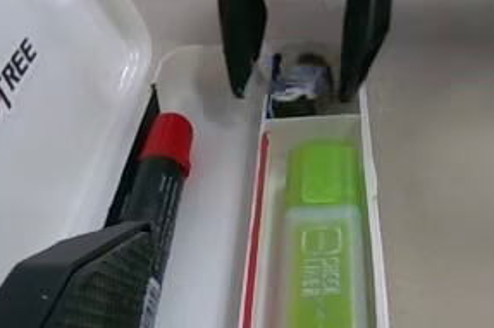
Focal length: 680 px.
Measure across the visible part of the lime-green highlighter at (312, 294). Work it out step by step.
Real size ≈ 2.3 cm
Edges: (283, 294), (365, 294)
Size in the image = 365 - 283 = 82 px
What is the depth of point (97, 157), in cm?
22.1
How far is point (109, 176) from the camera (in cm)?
21.7
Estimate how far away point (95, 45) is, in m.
0.24
